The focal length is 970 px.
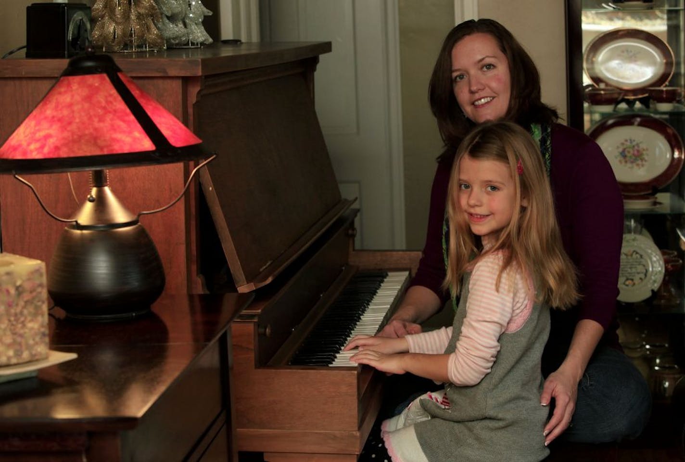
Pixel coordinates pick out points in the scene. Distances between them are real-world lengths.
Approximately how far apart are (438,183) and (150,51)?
0.85 meters

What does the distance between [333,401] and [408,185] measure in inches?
119

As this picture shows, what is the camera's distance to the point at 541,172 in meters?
2.08

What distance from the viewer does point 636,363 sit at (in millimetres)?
3859

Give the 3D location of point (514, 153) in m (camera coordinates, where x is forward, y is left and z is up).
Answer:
(2.03, -0.36, 0.16)

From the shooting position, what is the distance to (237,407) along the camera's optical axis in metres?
2.00

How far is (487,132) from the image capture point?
2.08 metres

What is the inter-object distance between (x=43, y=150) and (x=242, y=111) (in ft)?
2.87

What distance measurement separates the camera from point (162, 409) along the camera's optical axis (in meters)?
1.44

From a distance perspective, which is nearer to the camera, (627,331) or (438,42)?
(627,331)

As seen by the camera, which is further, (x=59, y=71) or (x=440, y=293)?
(x=440, y=293)

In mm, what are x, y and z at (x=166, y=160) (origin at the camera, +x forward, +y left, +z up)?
(1592, 290, 116)

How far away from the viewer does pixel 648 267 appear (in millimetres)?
3758

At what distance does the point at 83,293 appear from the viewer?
1658mm

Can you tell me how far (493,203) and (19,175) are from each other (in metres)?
0.97

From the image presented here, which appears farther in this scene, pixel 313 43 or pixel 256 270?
pixel 313 43

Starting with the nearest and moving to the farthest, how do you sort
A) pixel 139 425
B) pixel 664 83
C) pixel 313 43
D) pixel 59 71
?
1. pixel 139 425
2. pixel 59 71
3. pixel 313 43
4. pixel 664 83

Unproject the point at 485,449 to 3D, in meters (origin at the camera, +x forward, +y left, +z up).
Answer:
(1.98, -0.29, -0.45)

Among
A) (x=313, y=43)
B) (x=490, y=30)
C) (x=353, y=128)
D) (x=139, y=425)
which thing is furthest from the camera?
(x=353, y=128)

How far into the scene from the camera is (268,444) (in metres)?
2.02

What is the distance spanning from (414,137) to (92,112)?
3394 mm

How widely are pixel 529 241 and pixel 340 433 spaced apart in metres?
0.56

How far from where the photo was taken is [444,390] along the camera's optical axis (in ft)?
7.09
